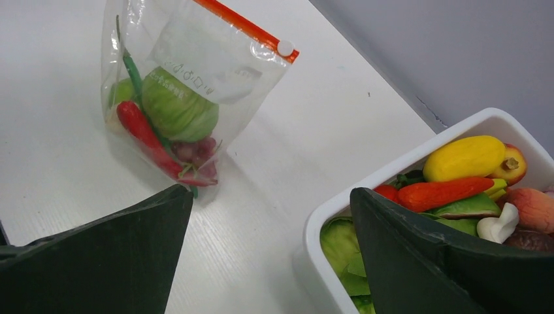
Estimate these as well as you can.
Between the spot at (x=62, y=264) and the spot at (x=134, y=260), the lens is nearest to the spot at (x=62, y=264).
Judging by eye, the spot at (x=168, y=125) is 33.2cm from the camera.
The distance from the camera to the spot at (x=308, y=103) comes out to 55.0cm.
